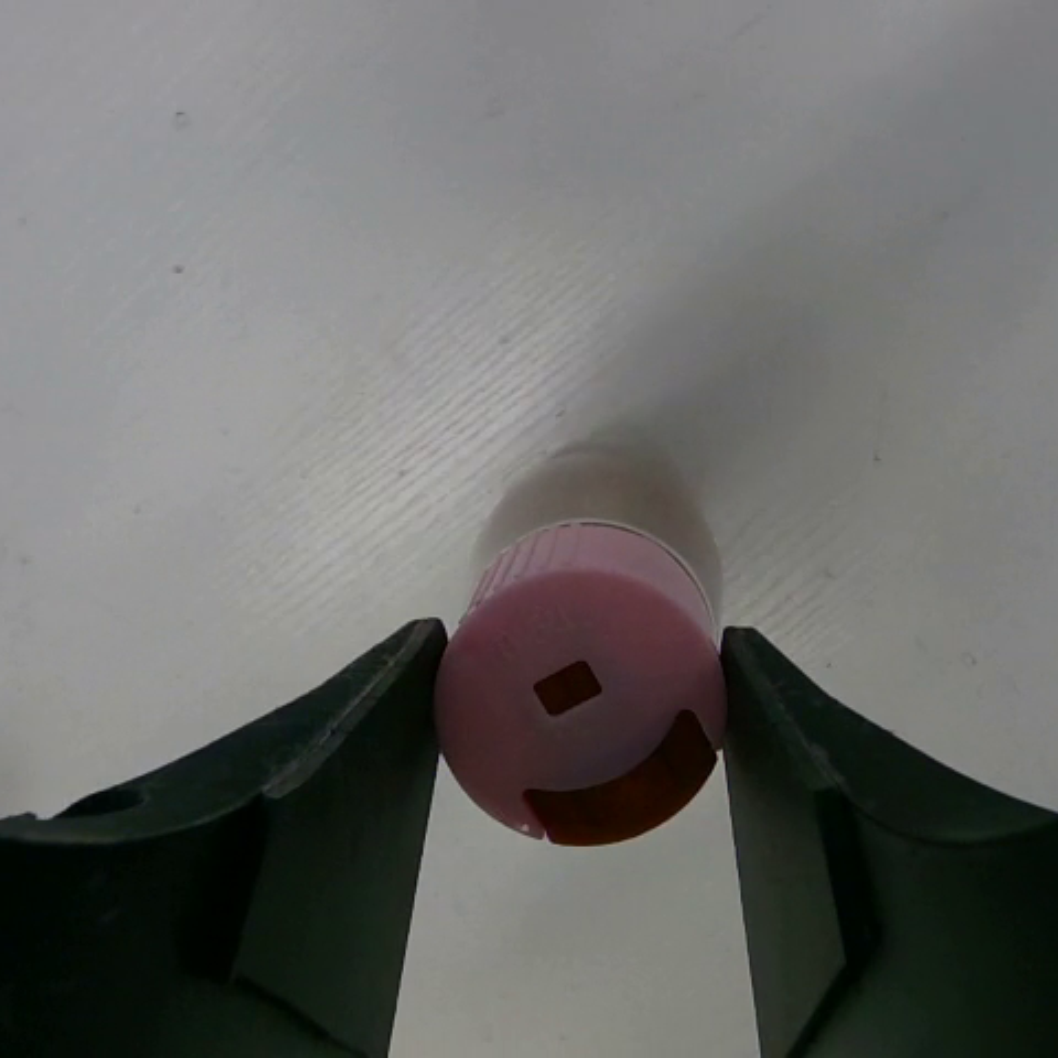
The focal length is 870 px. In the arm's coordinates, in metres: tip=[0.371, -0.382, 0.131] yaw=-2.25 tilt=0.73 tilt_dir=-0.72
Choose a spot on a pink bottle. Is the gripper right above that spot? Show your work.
Pink bottle: at (585, 715)
Going straight down, the gripper lands at: (585, 640)
Offset right in the image ≈ -0.001 m
Offset up in the image ≈ -0.007 m
Image right, in the arm's axes = (cos(yaw), sin(yaw)) = (cos(-2.25), sin(-2.25)) = (-0.628, -0.778)
Image up, in the arm's axes = (-sin(yaw), cos(yaw)) = (0.778, -0.628)
Move = offset right × image right + offset up × image up = -0.001 × (-0.628, -0.778) + (-0.007) × (0.778, -0.628) = (-0.005, 0.005) m
Goal = tip + move = (0.371, -0.382) + (-0.005, 0.005) = (0.366, -0.377) m
Length of the move = √((-0.005)² + 0.005²) = 0.007 m
Lined up (within 0.02 m)? 0.007 < 0.02, so yes
